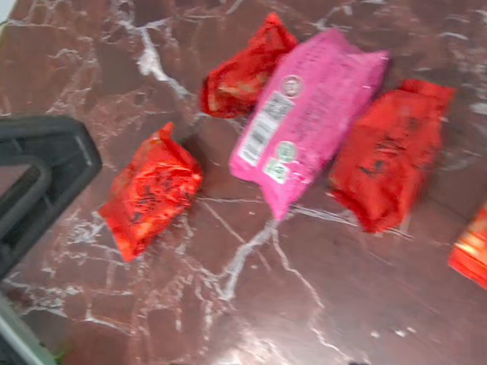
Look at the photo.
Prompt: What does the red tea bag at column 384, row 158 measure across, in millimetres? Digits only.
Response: 51

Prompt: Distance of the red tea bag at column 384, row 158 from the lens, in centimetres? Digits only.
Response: 23.8

